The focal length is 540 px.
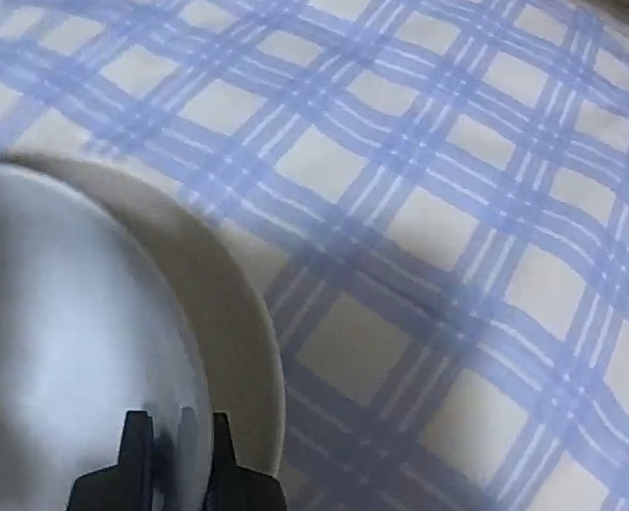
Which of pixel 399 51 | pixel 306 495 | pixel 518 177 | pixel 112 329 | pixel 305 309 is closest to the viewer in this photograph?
pixel 112 329

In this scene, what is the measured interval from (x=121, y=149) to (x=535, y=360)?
18.0 cm

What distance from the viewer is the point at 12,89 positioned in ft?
0.751

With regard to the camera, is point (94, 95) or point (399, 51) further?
point (399, 51)

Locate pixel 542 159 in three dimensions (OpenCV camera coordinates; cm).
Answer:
(10.4, -4.3, 22.6)

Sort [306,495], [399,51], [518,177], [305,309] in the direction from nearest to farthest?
1. [306,495]
2. [305,309]
3. [518,177]
4. [399,51]

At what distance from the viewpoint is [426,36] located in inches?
10.28

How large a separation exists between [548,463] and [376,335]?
0.077m

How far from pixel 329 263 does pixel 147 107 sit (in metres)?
0.108

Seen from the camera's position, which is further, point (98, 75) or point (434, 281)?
point (98, 75)

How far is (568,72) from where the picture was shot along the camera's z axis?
0.257 m

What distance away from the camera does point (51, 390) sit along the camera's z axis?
12.7cm

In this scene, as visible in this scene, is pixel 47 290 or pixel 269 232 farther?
pixel 269 232

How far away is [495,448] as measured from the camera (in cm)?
16.6

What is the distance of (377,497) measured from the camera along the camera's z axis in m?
0.159

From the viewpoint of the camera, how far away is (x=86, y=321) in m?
0.122

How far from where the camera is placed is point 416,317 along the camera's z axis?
185 millimetres

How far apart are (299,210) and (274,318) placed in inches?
1.74

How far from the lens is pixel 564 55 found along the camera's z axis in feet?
0.865

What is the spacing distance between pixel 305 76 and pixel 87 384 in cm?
17.2

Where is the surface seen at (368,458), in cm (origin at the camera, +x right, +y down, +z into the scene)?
(1.9, 6.3, 16.4)

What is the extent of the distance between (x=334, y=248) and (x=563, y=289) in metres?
0.090

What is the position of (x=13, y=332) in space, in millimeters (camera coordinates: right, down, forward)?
(-77, 20, 124)
